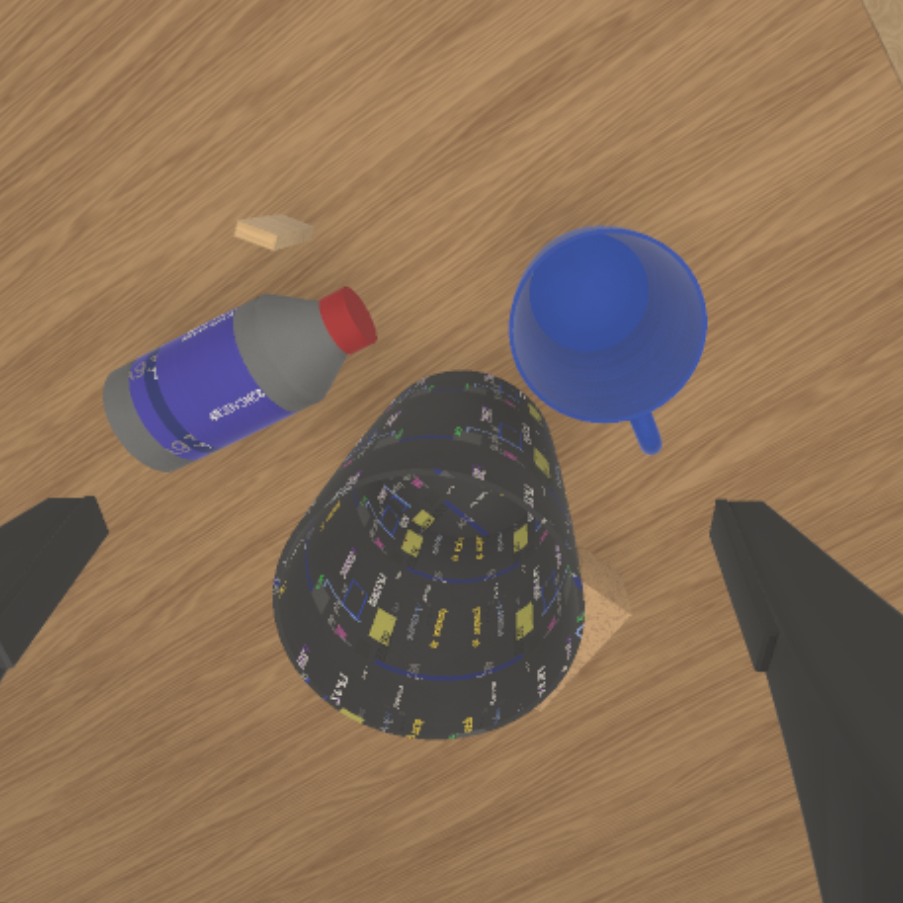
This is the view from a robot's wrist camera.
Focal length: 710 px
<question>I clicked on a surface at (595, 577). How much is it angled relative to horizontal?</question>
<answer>Approximately 89°.</answer>
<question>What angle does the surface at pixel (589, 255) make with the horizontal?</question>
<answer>Approximately 0°.</answer>
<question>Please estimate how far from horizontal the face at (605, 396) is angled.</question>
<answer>Approximately 87°.</answer>
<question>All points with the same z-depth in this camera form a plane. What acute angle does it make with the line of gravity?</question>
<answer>Approximately 68°.</answer>
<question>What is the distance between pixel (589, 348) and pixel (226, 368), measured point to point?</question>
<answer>Approximately 17.6 centimeters.</answer>
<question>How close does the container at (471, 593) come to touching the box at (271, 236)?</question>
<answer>Approximately 8.6 centimeters.</answer>
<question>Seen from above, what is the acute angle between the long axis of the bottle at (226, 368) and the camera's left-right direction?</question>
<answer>Approximately 28°.</answer>
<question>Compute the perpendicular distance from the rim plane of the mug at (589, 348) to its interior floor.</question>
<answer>Approximately 9.0 centimeters.</answer>
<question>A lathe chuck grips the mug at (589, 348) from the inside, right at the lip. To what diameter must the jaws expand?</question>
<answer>Approximately 7.3 centimeters.</answer>
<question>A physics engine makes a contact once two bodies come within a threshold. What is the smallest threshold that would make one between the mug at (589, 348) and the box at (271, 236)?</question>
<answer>Approximately 10.4 centimeters.</answer>
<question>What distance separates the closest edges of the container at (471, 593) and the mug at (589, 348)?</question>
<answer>Approximately 2.0 centimeters.</answer>
